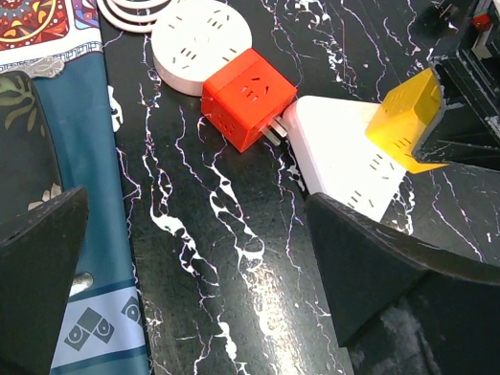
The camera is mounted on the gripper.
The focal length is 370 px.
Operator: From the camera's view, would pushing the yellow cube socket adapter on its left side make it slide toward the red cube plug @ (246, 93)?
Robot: No
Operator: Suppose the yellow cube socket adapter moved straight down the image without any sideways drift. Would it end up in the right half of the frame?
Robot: Yes
